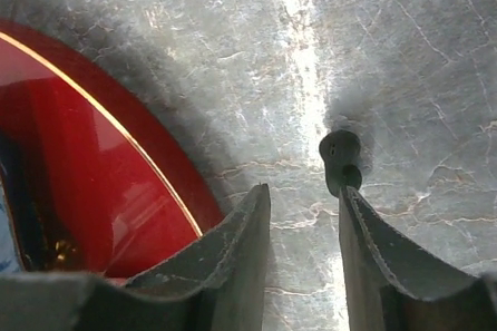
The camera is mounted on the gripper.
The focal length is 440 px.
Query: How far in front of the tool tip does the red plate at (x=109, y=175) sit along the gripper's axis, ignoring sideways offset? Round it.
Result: The red plate: 0.05 meters.
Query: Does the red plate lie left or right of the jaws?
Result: Pretty sure it's left.
